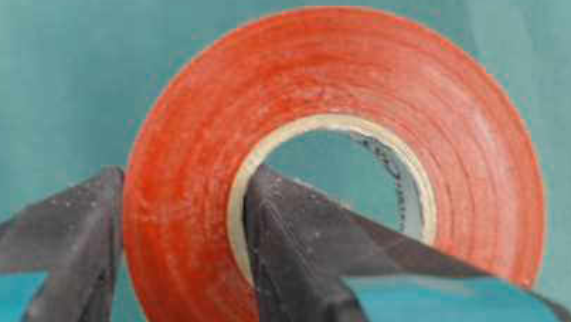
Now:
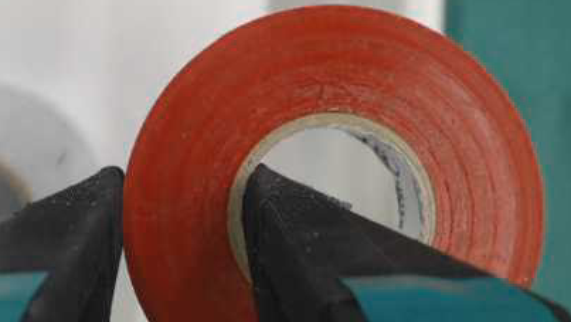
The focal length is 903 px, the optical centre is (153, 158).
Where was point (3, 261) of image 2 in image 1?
on the gripper
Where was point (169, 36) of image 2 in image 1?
out of view
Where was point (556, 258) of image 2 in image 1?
out of view
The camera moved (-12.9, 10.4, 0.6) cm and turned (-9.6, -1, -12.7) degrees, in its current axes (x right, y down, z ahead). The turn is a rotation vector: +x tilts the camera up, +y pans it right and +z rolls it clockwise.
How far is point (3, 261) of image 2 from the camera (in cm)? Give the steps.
Match in image 1: it moves with the camera, so can't triangulate
Estimated depth ≈ 11.0 cm
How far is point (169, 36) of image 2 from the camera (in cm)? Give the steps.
Match in image 1: out of view, so can't triangulate
Estimated depth ≈ 25.8 cm
